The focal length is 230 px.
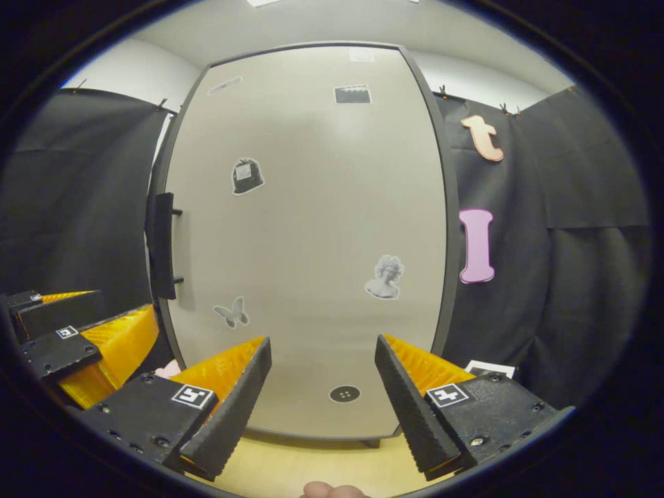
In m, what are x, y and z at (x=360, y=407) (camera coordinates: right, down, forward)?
(0.049, 0.280, 0.262)

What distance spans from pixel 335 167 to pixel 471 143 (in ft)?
2.717

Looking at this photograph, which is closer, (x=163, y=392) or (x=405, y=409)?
(x=163, y=392)

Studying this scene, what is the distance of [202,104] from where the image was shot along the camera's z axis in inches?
10.56

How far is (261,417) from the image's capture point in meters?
0.276

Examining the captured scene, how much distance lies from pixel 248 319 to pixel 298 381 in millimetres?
127

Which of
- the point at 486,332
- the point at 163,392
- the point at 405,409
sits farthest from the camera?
the point at 486,332

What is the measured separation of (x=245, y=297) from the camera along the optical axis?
26.0 cm

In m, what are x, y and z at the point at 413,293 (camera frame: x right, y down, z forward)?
(0.095, 0.058, 0.242)

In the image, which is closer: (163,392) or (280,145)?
(163,392)

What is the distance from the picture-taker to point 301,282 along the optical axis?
9.99 inches

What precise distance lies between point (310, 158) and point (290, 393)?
0.376m

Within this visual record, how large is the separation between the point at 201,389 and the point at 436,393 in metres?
0.097

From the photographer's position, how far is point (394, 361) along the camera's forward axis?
10.8 cm

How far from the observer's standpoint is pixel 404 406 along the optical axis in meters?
0.077

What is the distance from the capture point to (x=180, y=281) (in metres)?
0.264

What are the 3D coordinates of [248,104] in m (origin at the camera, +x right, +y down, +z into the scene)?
(-0.123, -0.255, 0.255)

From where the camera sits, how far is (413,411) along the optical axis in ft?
0.212

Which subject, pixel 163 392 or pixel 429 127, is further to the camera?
pixel 429 127

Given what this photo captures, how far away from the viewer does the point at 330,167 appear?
0.802 ft

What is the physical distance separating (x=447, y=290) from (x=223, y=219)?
0.293 m

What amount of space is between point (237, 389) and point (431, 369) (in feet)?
0.318

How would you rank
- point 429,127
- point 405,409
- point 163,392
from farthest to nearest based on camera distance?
point 429,127 > point 405,409 > point 163,392
